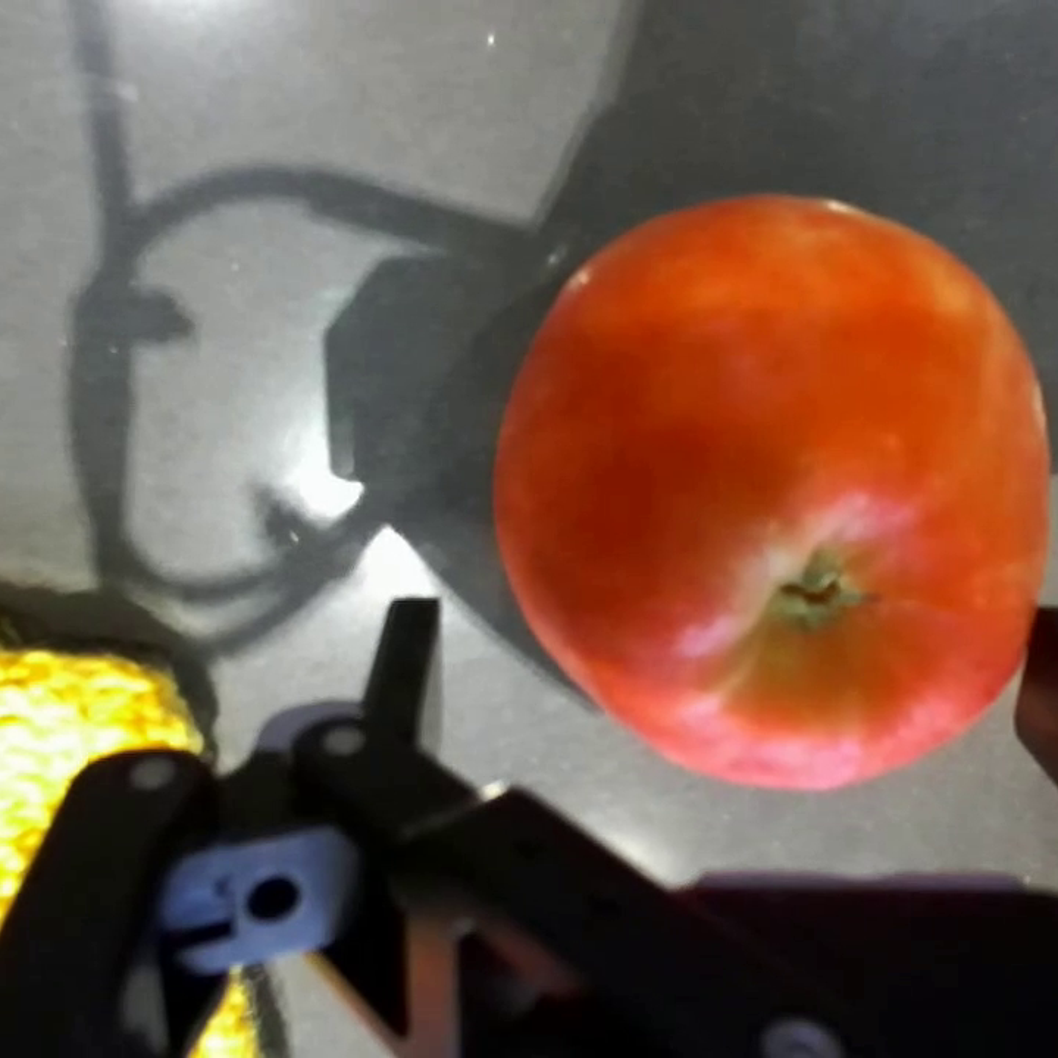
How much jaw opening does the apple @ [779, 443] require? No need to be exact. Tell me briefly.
The width across the apple @ [779, 443] works out to 7 centimetres.
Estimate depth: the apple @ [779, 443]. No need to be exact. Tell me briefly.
The camera sees the apple @ [779, 443] at a depth of 13 centimetres.
